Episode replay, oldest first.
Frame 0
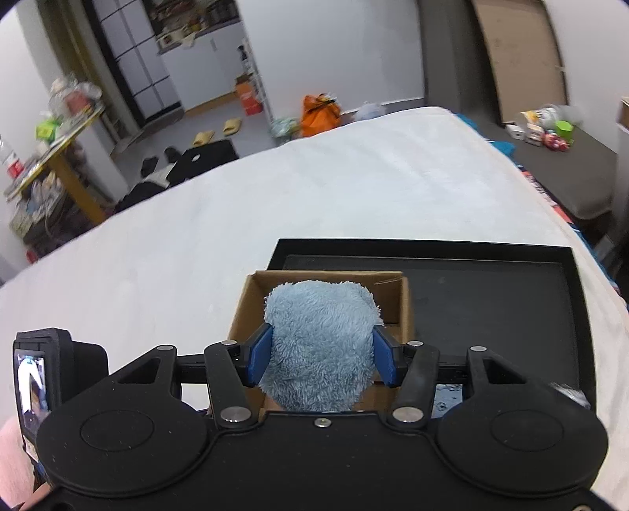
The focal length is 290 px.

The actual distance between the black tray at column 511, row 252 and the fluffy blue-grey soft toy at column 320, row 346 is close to 30 centimeters.
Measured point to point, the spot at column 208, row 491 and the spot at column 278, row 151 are 62 centimeters apart.
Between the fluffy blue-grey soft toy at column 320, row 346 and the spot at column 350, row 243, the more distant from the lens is the spot at column 350, row 243.
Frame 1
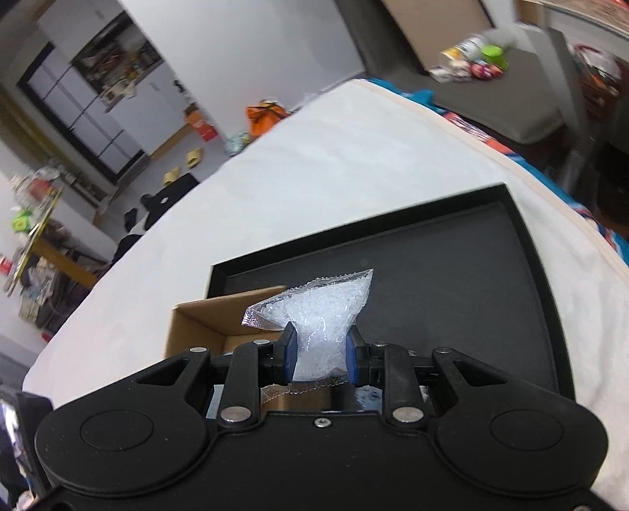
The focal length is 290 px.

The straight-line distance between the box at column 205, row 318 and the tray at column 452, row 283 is 26 centimeters.
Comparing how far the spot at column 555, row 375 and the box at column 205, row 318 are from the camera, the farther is the box at column 205, row 318.
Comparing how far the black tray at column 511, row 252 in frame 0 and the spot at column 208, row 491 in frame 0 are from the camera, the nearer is the spot at column 208, row 491 in frame 0.
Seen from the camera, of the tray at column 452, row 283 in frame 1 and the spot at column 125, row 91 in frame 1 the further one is the spot at column 125, row 91 in frame 1.
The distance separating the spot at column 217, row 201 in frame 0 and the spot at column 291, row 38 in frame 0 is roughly 106 centimeters.
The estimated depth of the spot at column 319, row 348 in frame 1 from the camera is 12 centimeters.
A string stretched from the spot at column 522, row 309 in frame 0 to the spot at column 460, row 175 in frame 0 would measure 25 centimeters.
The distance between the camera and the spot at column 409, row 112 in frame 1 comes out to 43 centimeters.
